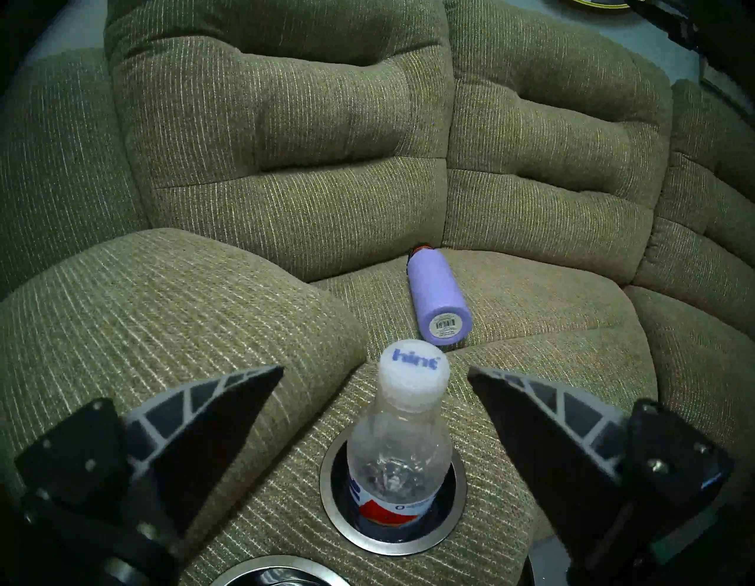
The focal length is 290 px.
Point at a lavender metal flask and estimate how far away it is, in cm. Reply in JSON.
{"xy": [438, 303], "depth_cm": 37.8}
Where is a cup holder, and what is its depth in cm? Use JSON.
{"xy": [447, 516], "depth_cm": 17.9}
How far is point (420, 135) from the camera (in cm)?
58.6
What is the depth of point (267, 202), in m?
0.47
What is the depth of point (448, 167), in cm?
69.7
